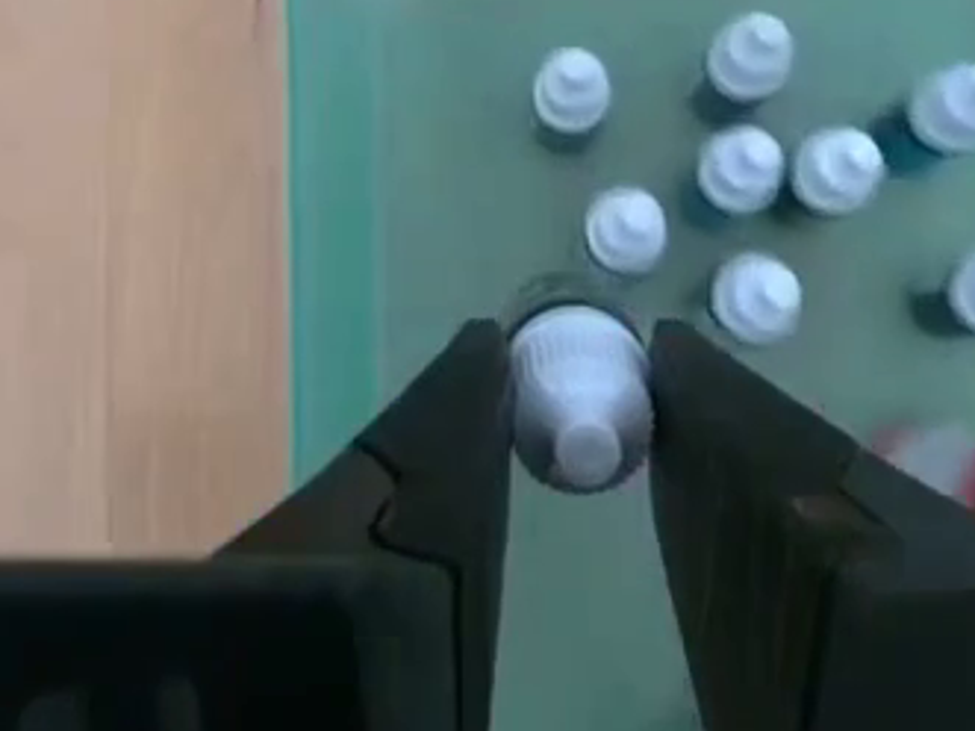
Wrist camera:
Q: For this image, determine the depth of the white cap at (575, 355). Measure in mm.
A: 101 mm.
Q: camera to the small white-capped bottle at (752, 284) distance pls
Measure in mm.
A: 209 mm.
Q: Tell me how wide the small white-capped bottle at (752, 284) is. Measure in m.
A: 0.019 m.
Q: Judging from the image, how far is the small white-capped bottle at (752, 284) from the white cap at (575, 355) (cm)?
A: 11.8 cm.
